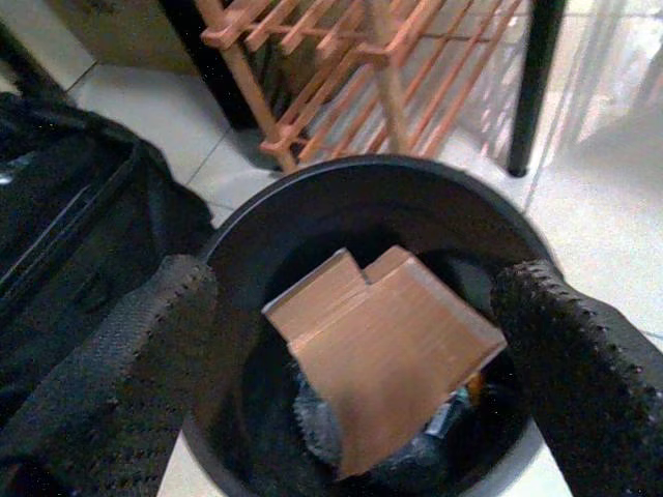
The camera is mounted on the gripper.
<question>what is distance between the bin at (363, 171) and the cardboard at (400, 348)
In inches, please.</question>
<answer>6.2 in</answer>
<question>What's the depth of the bin at (363, 171) in this frame? In inches, please.</question>
<answer>12.5 in</answer>
<question>Check the photo: how much farther is pixel (624, 21) than pixel (119, 312)? In inches, please.</question>
<answer>23.5 in</answer>
